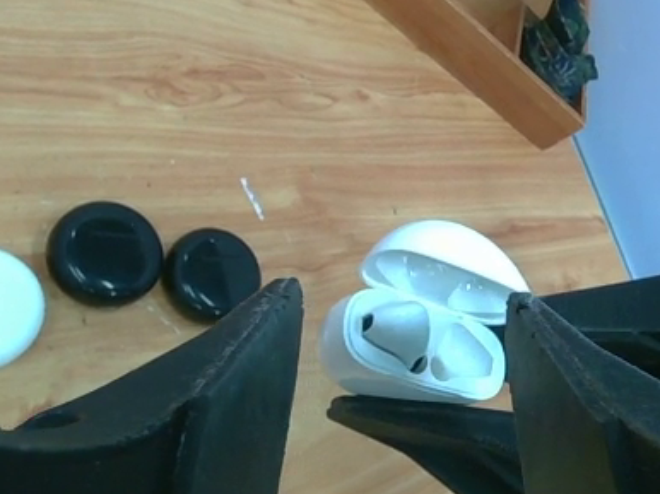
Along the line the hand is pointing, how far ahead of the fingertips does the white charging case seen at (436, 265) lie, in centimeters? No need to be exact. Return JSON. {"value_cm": 1}
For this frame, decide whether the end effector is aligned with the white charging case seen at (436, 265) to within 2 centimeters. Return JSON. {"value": true}
